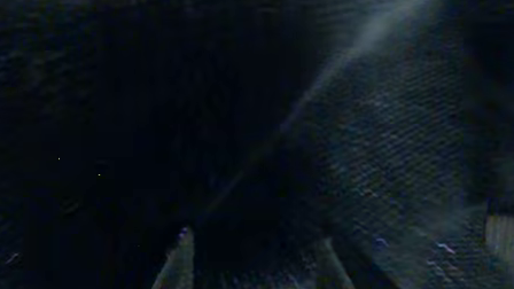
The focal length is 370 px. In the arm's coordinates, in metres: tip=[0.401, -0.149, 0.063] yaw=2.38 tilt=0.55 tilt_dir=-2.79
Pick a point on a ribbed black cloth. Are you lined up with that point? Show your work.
Ribbed black cloth: at (370, 76)
Spot straight below the gripper: (207, 199)
Error right in the image ≈ 0.080 m
Error up in the image ≈ 0.054 m
Image right, in the arm's axes = (cos(yaw), sin(yaw)) = (cos(2.38), sin(2.38)) = (-0.724, 0.690)
Image up, in the arm's axes = (-sin(yaw), cos(yaw)) = (-0.690, -0.724)
Move = error right × image right + error up × image up = 0.080 × (-0.724, 0.690) + 0.054 × (-0.690, -0.724) = (-0.095, 0.016) m
Goal = tip + move = (0.401, -0.149) + (-0.095, 0.016) = (0.306, -0.133) m
Distance to move = √((-0.095)² + 0.016²) = 0.096 m
Lined up (within 0.02 m)? 0.096 ≥ 0.02, so no
